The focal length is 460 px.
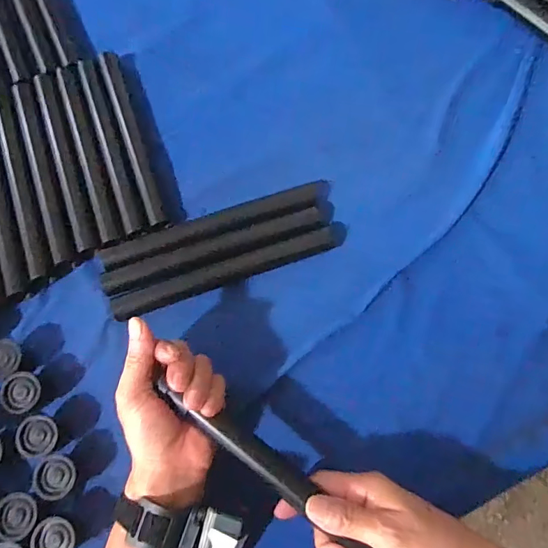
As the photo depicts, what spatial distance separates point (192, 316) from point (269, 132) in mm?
234

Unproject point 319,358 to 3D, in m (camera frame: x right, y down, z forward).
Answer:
(0.043, 0.080, 0.429)

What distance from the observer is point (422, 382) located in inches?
16.79

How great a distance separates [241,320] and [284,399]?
0.282 ft

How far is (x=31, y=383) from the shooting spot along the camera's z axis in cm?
40.0

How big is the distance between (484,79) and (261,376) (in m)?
0.41

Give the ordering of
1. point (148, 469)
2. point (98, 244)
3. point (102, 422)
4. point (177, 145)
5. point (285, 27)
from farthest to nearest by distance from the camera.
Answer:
point (285, 27) > point (177, 145) > point (98, 244) > point (102, 422) > point (148, 469)

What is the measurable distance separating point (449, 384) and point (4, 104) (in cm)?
55.5

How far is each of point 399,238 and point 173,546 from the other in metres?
0.34

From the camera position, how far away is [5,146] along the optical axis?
49.8cm

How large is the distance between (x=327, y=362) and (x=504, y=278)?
193 mm

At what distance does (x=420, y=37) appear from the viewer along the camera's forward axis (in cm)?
55.0

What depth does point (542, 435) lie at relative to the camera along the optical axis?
0.42 meters

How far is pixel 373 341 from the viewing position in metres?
0.43

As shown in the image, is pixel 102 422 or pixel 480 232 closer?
pixel 102 422

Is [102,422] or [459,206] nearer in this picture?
[102,422]

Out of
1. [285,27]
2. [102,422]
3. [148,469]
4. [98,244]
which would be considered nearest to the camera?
[148,469]

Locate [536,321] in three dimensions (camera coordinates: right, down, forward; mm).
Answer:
(251, 46, 443)

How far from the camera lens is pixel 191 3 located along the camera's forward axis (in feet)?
1.92

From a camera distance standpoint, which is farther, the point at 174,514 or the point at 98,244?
the point at 98,244

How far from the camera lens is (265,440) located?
407 mm

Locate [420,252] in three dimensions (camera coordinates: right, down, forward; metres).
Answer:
(0.145, -0.020, 0.461)

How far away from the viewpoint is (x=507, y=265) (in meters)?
0.45
